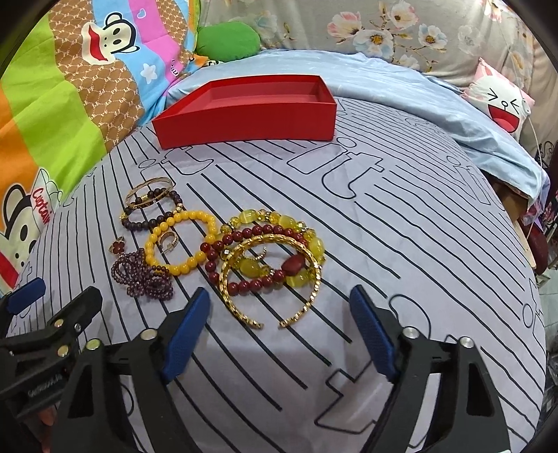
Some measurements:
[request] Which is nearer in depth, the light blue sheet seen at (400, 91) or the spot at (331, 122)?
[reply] The spot at (331, 122)
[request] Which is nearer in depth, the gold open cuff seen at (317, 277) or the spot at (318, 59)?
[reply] The gold open cuff seen at (317, 277)
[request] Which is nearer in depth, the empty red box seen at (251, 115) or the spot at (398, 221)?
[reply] The spot at (398, 221)
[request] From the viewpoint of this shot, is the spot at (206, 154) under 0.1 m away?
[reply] No
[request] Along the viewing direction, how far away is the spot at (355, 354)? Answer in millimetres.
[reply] 103 mm
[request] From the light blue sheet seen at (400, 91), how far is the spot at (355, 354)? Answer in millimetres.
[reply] 579 mm
